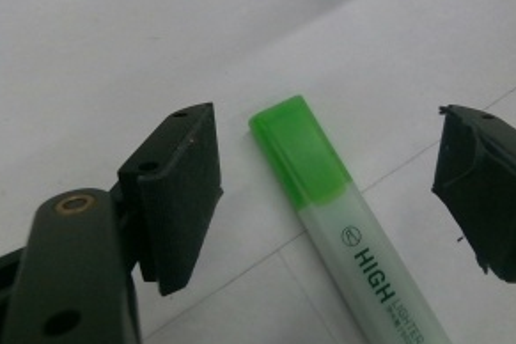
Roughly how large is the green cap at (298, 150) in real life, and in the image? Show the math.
True size ≈ 4.1 cm
Edges: (273, 106), (328, 202)
Apparent size = √((328 − 273)² + (202 − 106)²) = 111 px
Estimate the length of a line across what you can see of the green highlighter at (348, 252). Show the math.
True size ≈ 2.4 cm
Edges: (327, 265), (383, 233)
Apparent size = √((383 − 327)² + (265 − 233)²) = 64 px
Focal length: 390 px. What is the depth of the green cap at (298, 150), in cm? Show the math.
Depth = focal length × true size / apparent size = 390 × 4.1 / 111 = 14.4 cm
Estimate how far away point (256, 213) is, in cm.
14.7
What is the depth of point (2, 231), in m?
0.131
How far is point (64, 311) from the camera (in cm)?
5.3
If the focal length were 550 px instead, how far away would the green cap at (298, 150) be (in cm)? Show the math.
Depth = focal length × true size / apparent size = 550 × 4.1 / 111 = 20.3 cm
